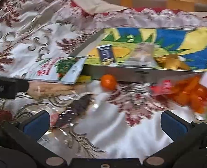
the dark wrapped snack at <73, 109> depth estimate: 26.7cm
estimated 3D distance, the dark wrapped snack at <73, 109> to point <17, 158>: 21.4cm
Euclidean distance point <112, 75> to point <184, 129>: 24.9cm
depth difference (point <112, 75> farther than point <184, 129>): 24.4cm
point <121, 8> or point <17, 158> farther away: point <121, 8>
greater camera distance (point <166, 11>, point <73, 156>): point <166, 11>
camera range to point <150, 31>: 50.8cm
distance point <166, 11> to point <121, 8>: 17.8cm
